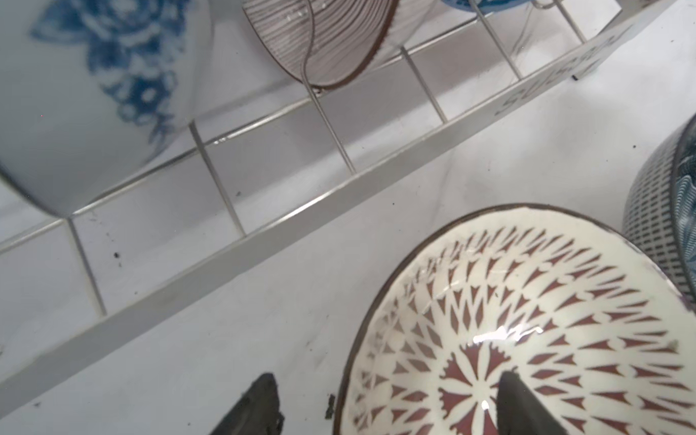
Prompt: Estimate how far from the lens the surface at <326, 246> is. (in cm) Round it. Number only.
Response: 15

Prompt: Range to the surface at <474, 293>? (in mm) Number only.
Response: 128

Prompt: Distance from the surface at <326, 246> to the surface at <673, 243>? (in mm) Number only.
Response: 123

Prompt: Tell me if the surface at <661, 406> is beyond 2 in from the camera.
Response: Yes

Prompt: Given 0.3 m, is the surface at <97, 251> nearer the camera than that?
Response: Yes

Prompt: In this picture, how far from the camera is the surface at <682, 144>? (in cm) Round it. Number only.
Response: 10

